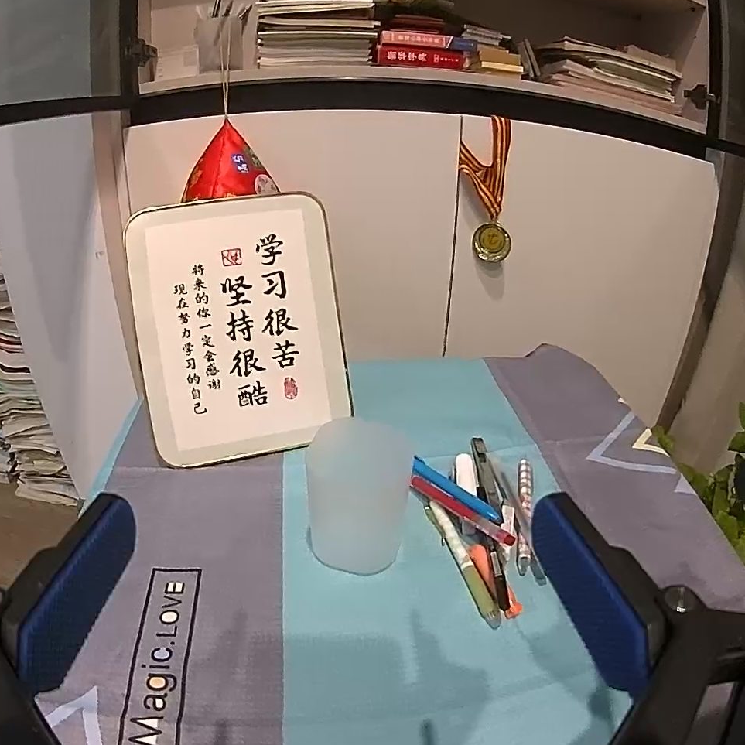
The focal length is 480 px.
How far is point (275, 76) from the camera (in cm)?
61.1
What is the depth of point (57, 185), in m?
0.60
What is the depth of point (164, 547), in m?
0.34
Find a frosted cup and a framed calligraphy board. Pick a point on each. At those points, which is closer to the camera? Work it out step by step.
Frosted cup: at (357, 496), depth: about 28.4 cm
Framed calligraphy board: at (240, 329), depth: about 42.8 cm
Compare the depths: 28.4 < 42.8
Closer to the camera: frosted cup
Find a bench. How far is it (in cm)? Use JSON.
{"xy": [337, 709], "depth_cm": 23.1}
